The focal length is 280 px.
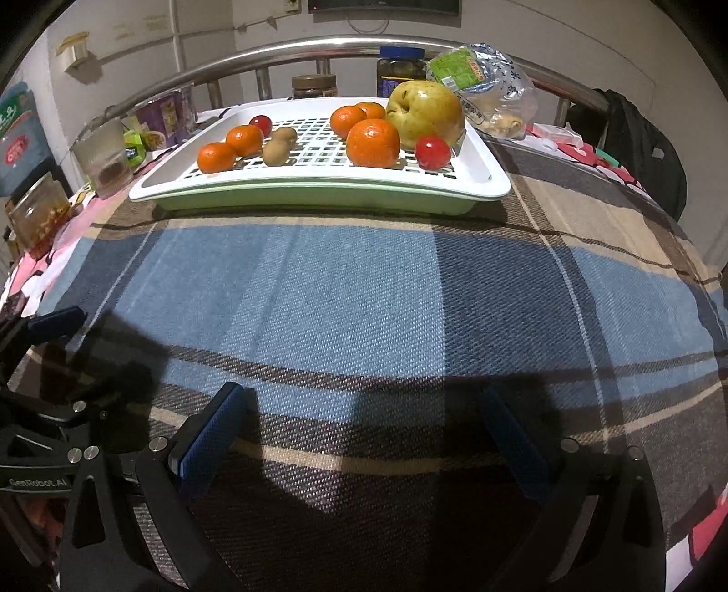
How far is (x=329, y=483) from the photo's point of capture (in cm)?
9.0

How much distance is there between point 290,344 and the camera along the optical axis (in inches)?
4.97

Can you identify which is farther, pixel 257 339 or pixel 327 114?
pixel 327 114

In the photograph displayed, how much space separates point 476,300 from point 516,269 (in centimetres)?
4.3

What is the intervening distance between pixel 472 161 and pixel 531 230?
7.6 centimetres

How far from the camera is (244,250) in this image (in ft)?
0.545

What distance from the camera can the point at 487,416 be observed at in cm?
9.5

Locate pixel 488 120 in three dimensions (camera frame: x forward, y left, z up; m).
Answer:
(0.311, -0.184, 0.267)

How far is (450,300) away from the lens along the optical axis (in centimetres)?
14.1

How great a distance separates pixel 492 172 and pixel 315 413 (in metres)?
0.188

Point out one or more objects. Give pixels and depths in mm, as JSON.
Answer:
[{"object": "apple", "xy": [427, 111], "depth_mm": 185}]

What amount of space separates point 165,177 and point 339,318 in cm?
24.0

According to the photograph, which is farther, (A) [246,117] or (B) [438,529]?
(A) [246,117]

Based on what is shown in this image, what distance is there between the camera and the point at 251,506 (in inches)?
3.21

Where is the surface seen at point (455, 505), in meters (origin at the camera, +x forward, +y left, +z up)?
(0.082, -0.036, -0.077)

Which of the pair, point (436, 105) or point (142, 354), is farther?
point (436, 105)

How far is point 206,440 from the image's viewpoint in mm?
71

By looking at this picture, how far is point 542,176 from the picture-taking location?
0.806 ft
